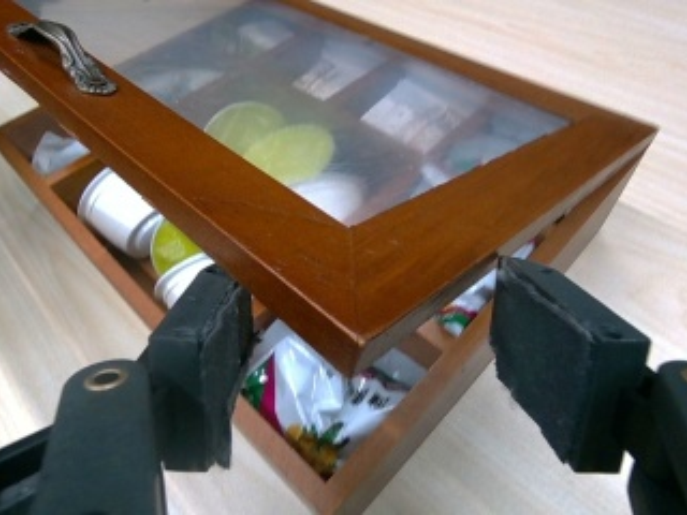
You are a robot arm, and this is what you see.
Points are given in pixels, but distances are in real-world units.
Q1. Distance, pixel x=52, y=344 to pixel x=634, y=189? Use a full sentence.
A1. The direct distance between pixel x=52, y=344 and pixel x=634, y=189 works out to 12.2in.

Q2. Work out which of pixel x=673, y=24 and pixel x=655, y=267 is closer to the camera. Use a full sentence.
A2. Between pixel x=673, y=24 and pixel x=655, y=267, the one that comes first in depth is pixel x=655, y=267.

Q3. Does the camera see pixel x=95, y=211 at a greater distance than pixel x=634, y=189? (yes/no)
A3. No

Q4. Please tell me the depth of pixel x=52, y=344 as seen from the camera. Use a full sentence.
A4. Pixel x=52, y=344 appears at a camera distance of 8.6in.

Q5. Estimate the camera's range to pixel x=490, y=466. Use a full sentence.
A5. The camera sees pixel x=490, y=466 at a depth of 6.9in.

